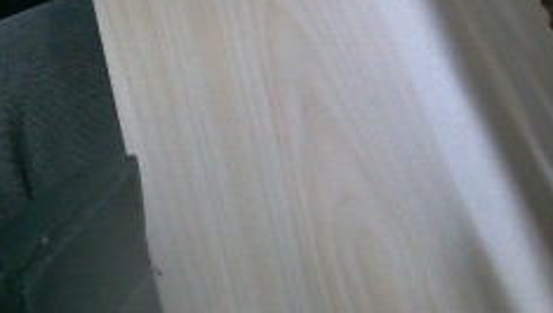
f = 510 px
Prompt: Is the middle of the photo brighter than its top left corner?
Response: Yes, it is.

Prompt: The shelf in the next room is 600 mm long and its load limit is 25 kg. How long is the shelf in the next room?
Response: The shelf is 600 mm long.

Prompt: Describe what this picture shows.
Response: A blurry close-up of a pale surface with a wood-grain pattern, with a shiny whitish strip on the right and dark grey material and a dark object on the left.

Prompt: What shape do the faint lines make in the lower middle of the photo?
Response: They form narrow, nested arches.

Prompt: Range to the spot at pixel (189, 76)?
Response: Around 20.1cm

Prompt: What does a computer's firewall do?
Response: It monitors network traffic and blocks connections that aren't allowed.

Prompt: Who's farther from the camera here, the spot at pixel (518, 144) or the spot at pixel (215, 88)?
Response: The spot at pixel (215, 88)

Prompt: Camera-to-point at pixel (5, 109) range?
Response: Around 31.4cm

